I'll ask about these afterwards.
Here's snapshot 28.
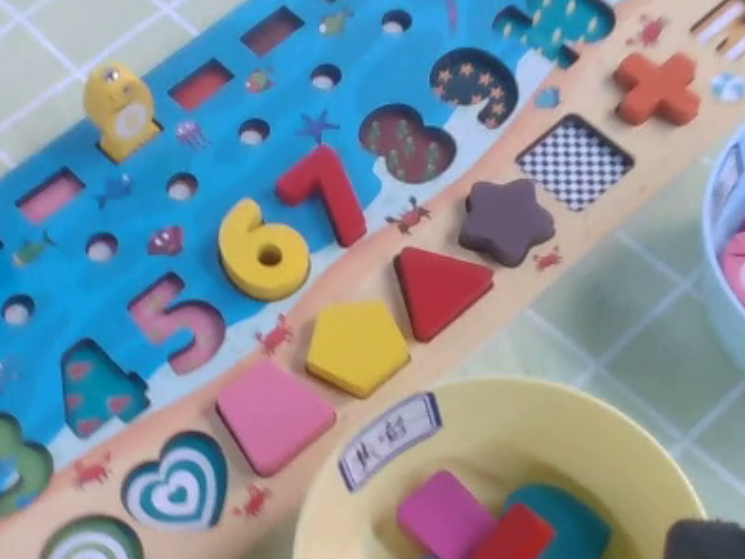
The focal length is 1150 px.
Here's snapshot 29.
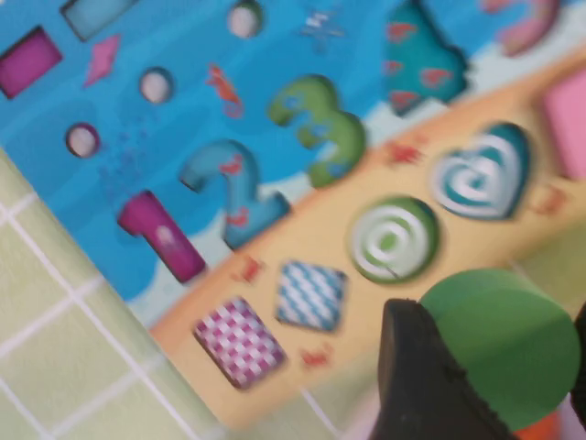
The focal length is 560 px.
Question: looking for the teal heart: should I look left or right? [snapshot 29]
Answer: Right

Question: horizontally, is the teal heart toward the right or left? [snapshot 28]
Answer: Left

